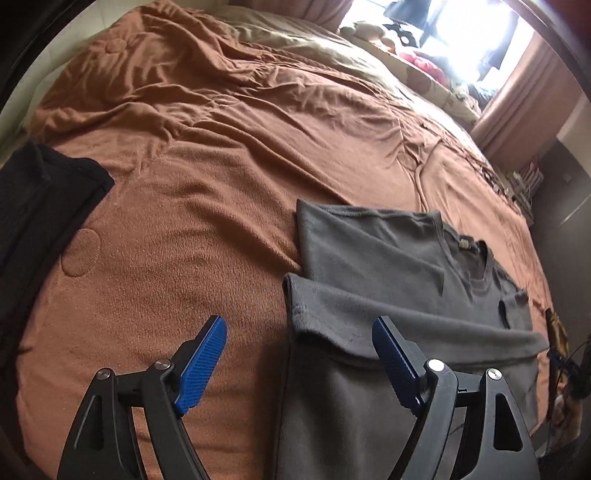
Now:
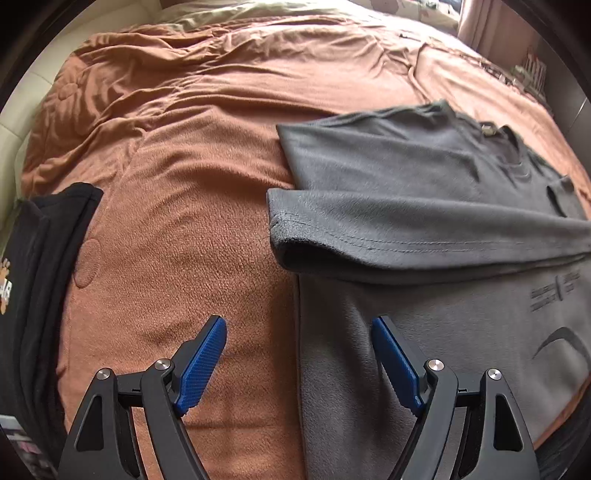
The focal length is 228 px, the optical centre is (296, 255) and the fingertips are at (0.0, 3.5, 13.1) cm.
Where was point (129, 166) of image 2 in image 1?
[147, 169]
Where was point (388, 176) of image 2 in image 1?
[373, 277]
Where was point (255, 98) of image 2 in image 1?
[284, 158]
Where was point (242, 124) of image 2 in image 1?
[267, 182]
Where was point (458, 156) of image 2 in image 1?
[432, 269]
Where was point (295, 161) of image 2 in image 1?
[306, 245]
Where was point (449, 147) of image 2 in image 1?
[427, 259]
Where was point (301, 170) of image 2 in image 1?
[310, 256]
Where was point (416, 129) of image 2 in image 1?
[406, 236]
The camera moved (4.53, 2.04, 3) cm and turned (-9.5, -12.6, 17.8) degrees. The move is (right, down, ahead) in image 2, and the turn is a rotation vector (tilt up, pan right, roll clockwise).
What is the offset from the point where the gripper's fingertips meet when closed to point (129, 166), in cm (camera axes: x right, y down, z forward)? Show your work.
Match in image 1: (147, 169)
Lens distortion: too large to triangulate
Depth by eye ≈ 19.9 cm
Right of the camera ≈ -19.7 cm
Down from the camera ≈ -10.5 cm
From the fingertips = (right, down, depth) - fingertips = (-19.7, -10.5, 19.9) - (0.0, 3.5, 13.1) = (-19.7, -14.0, 6.8) cm
Between the fingers? no
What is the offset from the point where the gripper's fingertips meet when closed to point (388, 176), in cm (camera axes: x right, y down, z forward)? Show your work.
Match in image 1: (373, 277)
Lens distortion: too large to triangulate
Depth by eye ≈ 16.3 cm
Right of the camera ≈ 7.3 cm
Down from the camera ≈ -6.3 cm
From the fingertips = (right, down, depth) - fingertips = (7.3, -6.3, 16.3) - (0.0, 3.5, 13.1) = (7.3, -9.8, 3.2) cm
Between the fingers? no
